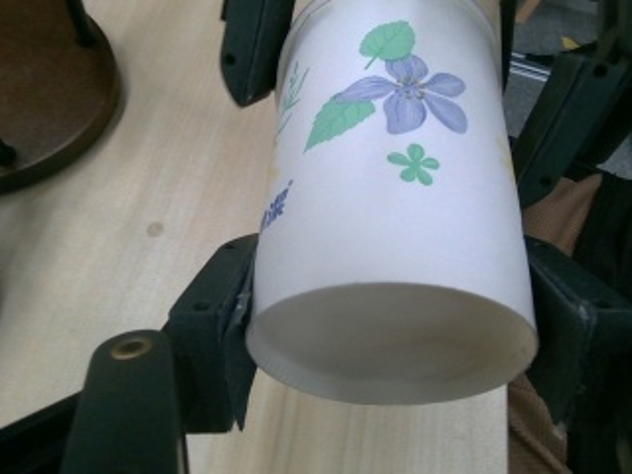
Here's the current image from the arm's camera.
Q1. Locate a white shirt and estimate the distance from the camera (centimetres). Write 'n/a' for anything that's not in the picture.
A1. n/a

